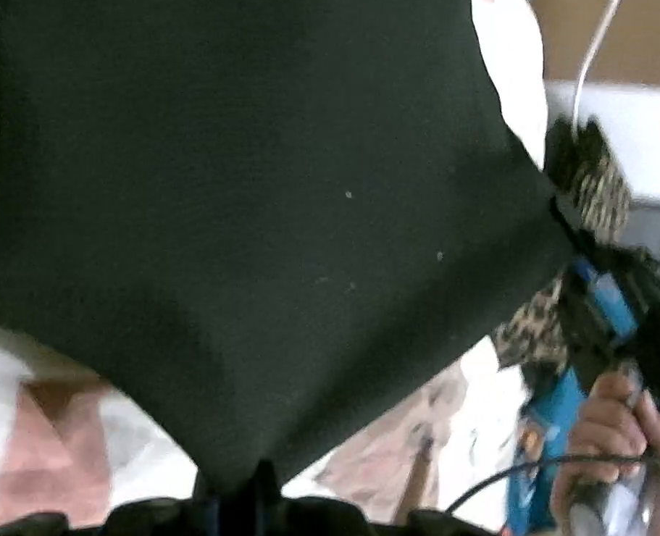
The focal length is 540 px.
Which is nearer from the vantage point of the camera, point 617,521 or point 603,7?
point 617,521

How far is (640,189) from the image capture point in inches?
27.57

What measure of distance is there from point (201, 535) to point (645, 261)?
298mm

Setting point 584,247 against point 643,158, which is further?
point 643,158

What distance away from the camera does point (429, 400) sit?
0.352 m

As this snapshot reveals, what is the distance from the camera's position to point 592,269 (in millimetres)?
346

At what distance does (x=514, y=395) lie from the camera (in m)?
0.560

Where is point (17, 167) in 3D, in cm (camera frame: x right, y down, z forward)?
(-8.4, -3.1, 13.0)

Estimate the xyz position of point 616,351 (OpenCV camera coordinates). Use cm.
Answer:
(19.1, 4.6, 31.7)

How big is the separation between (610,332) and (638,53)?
409 mm

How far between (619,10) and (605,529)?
537 millimetres

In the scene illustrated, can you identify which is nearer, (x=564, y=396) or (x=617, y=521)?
(x=617, y=521)

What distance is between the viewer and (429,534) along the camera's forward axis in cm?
8.5

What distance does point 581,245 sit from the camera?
1.106ft

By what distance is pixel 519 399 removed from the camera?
58.5 centimetres

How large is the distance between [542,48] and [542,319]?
33.4 cm

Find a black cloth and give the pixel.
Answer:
(236,145)

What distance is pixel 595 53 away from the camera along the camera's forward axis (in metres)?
0.564
